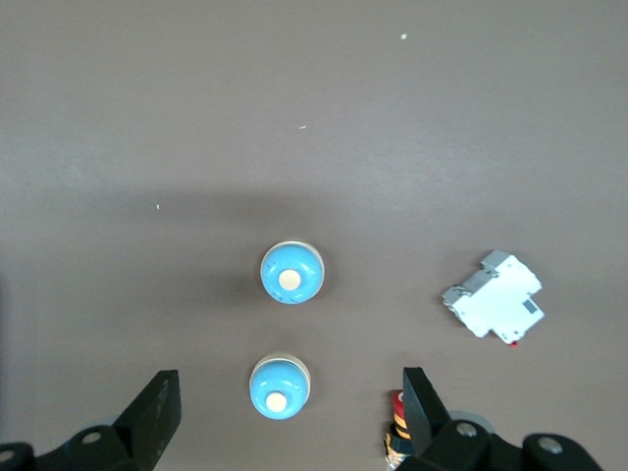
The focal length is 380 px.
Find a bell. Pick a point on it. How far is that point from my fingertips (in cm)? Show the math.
Where the fingertips would meet: pixel (291, 375), depth ≈ 16.4 cm
Bell: pixel (280, 385), depth ≈ 36.9 cm
Ahead = object depth - fingertip depth = 36.9 - 16.4 = 20.5 cm
Right of the fingertips ≈ -2.5 cm
Down from the fingertips ≈ 8.5 cm
Distance = sqrt(ahead^2 + right^2 + down^2) = sqrt(20.5^2 + (-2.5)^2 + 8.5^2) = 22.3 cm
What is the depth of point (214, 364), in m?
0.404
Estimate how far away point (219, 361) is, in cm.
40.4
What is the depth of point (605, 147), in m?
0.364
